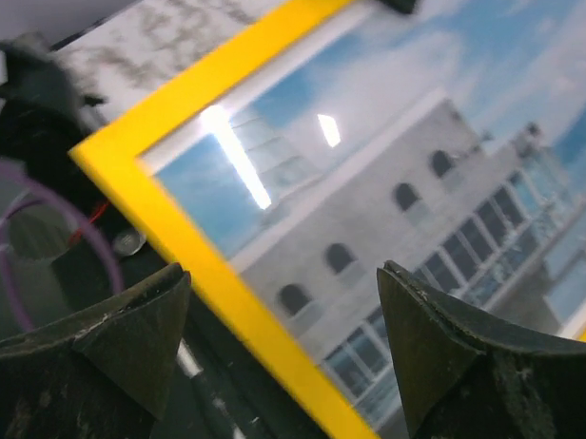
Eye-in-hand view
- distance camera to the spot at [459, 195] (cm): 25.4
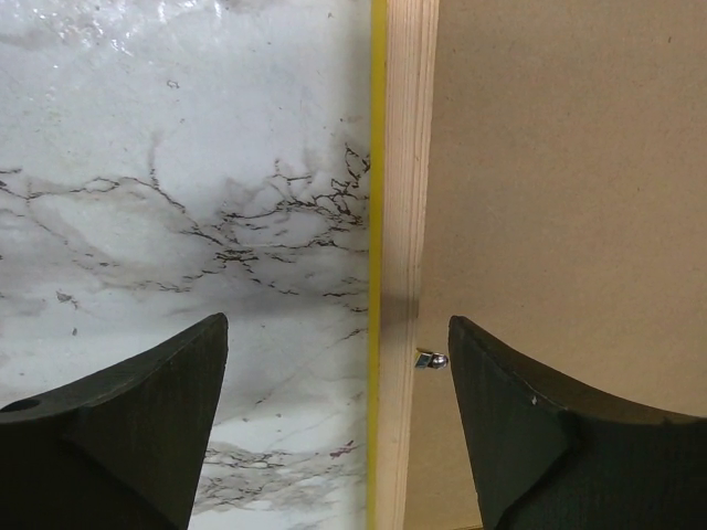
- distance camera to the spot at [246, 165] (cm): 14.8
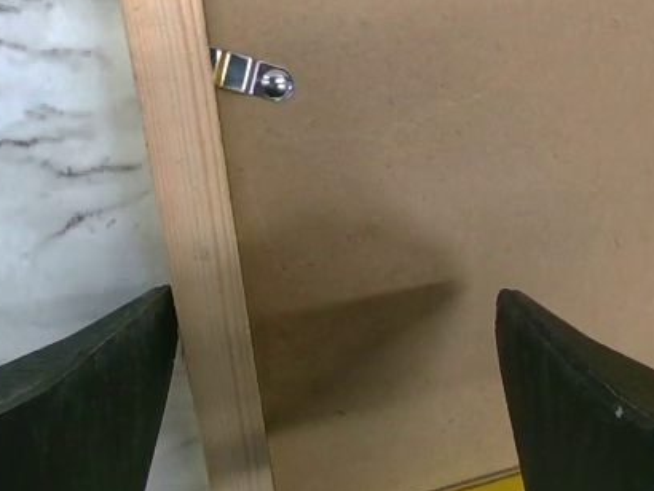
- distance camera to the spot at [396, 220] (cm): 16.3
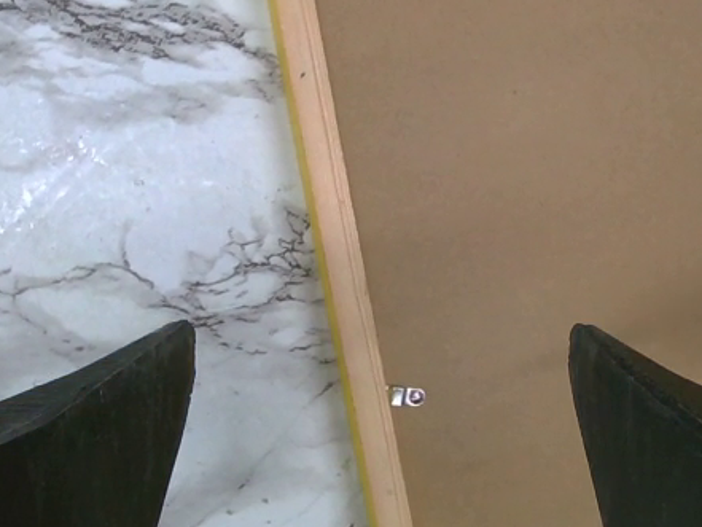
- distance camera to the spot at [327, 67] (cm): 25.4
